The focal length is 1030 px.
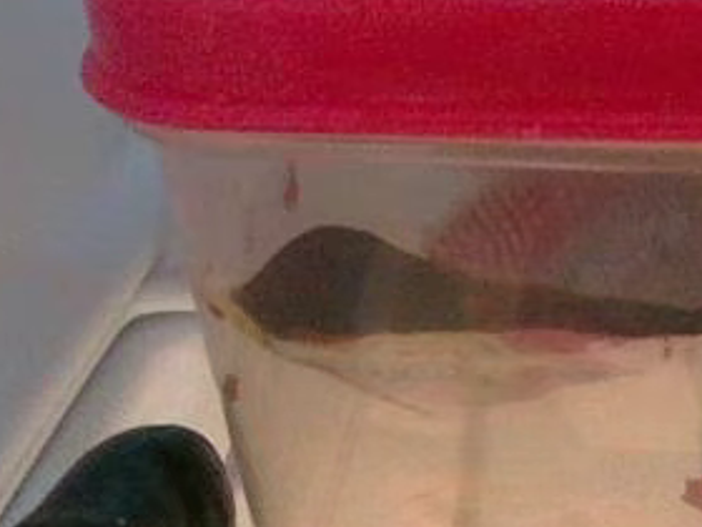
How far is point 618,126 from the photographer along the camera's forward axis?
70 millimetres

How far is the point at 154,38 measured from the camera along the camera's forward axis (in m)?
0.078

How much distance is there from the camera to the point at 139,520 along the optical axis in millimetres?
79

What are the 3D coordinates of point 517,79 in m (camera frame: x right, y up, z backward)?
(0.011, 0.012, -0.069)

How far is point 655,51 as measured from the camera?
67mm

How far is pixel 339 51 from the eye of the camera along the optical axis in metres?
0.072

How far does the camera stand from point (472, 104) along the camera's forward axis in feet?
0.233

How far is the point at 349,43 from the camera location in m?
0.071

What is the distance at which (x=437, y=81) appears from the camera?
7.1 cm

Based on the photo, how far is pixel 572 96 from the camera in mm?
69
